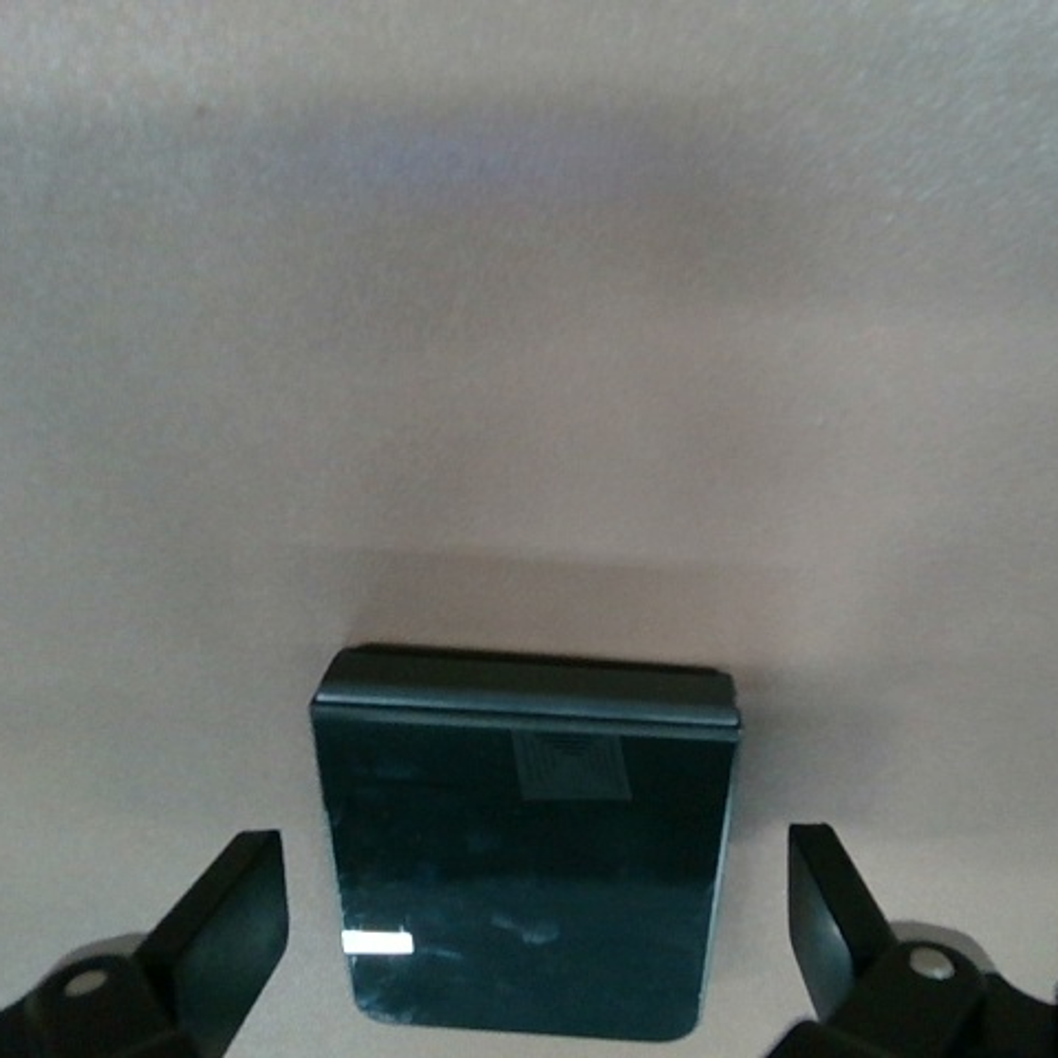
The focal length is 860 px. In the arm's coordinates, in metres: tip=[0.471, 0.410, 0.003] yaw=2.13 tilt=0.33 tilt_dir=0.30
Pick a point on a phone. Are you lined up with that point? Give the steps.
Phone: pixel (527, 871)
Spot straight below the gripper: (537, 842)
Offset right in the picture ~ 0.000 m
Offset up in the picture ~ 0.005 m, after correcting for the viewing angle (in raw pixels, the point is below the landing spot)
Picture right, in the arm's axes = (cos(yaw), sin(yaw)) = (cos(2.13), sin(2.13)) = (-0.531, 0.848)
Picture up, in the arm's axes = (-sin(yaw), cos(yaw)) = (-0.848, -0.531)
Move = offset right * picture right + offset up * picture up = 0.000 * (-0.531, 0.848) + 0.005 * (-0.848, -0.531) = (-0.004, -0.003) m
Target = tip + move = (0.471, 0.410) + (-0.004, -0.003) = (0.467, 0.407) m
Length of the move = sqrt((-0.004)**2 + (-0.003)**2) = 0.005 m
Lined up (within 0.02 m)? 0.005 < 0.02, so yes
